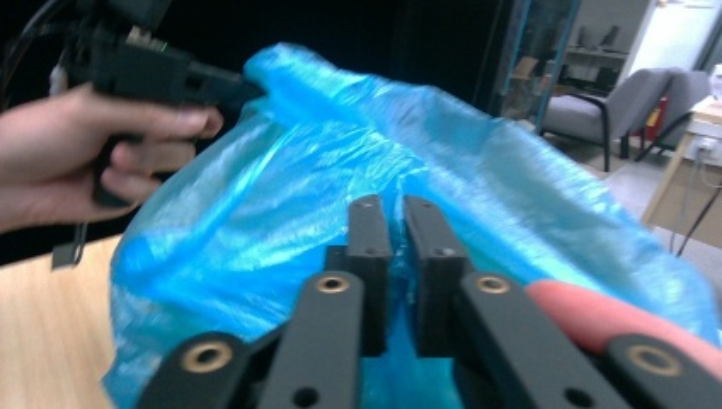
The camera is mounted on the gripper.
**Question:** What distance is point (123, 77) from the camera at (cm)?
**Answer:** 22.5 cm.

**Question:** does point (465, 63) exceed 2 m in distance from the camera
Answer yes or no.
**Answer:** No.

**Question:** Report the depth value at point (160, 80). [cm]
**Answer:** 23.1 cm.

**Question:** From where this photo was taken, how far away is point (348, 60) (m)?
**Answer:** 1.420 m.

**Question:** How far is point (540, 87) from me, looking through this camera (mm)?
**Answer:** 1723 mm.

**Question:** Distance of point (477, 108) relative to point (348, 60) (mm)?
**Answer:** 529 mm.

